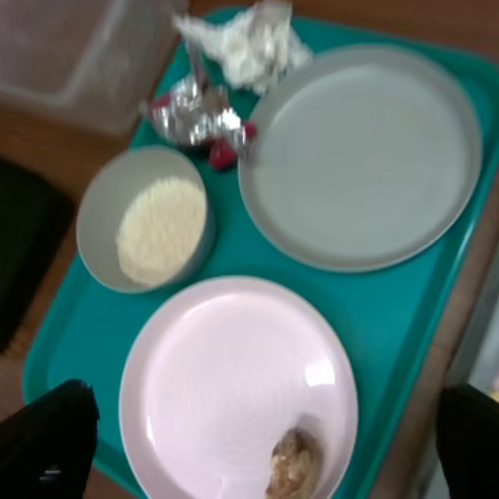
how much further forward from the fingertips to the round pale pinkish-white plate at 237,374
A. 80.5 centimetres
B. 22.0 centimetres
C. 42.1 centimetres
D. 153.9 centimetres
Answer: B
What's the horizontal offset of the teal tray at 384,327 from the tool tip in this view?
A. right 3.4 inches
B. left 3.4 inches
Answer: A
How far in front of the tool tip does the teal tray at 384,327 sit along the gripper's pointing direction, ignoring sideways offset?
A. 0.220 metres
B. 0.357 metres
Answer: A
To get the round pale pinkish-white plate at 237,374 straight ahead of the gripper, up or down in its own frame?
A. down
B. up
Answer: A
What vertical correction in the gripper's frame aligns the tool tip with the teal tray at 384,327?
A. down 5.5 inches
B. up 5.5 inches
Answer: A
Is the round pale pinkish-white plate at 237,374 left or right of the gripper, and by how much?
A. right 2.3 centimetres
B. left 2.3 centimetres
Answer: B
